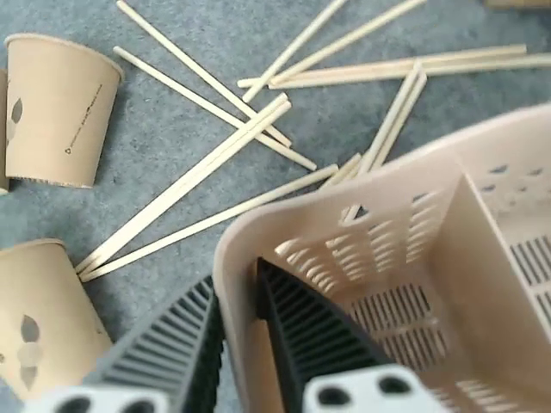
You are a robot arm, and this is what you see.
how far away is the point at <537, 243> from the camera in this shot Along the camera's viewing axis, the point at <537, 243> is 188 mm out.
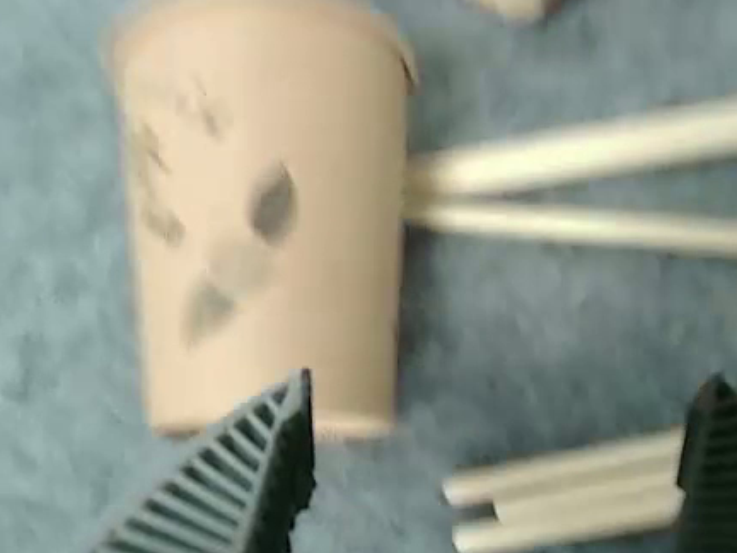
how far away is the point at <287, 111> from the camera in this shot Along the camera's viewing axis, the point at <287, 111> is 145 mm out.
